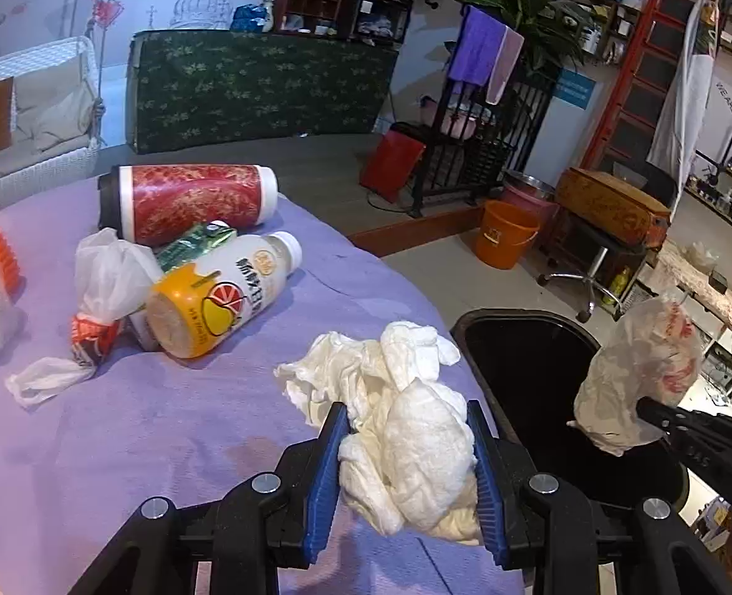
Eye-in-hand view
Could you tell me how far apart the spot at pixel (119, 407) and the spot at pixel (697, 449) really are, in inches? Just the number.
13.5
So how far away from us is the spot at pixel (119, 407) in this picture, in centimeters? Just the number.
19.6
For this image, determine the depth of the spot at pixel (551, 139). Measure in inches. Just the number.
80.5
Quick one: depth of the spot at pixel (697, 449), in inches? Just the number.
5.5
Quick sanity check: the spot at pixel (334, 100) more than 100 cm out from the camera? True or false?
True.
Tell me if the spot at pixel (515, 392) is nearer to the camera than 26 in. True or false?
True.
